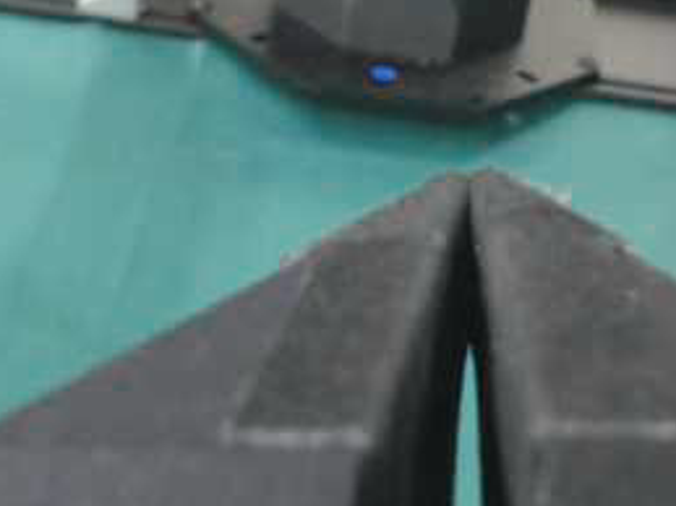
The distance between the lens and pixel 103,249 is 659 millimetres.
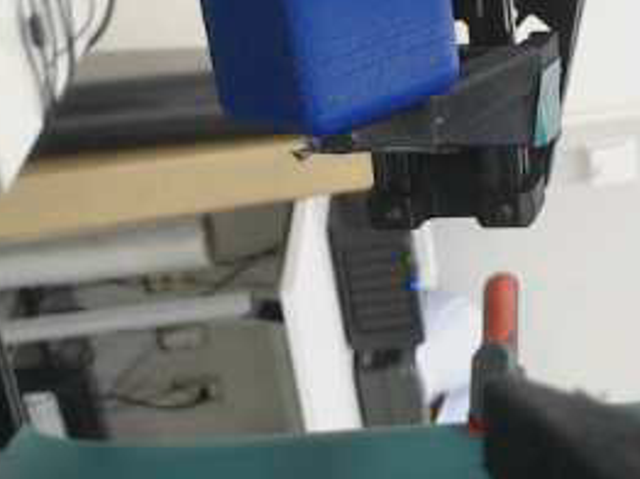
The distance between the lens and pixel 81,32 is 1350 millimetres.
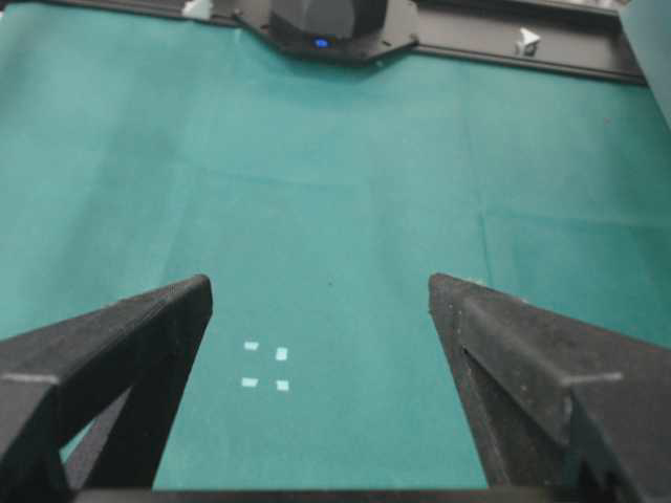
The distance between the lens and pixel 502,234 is 555 millimetres.
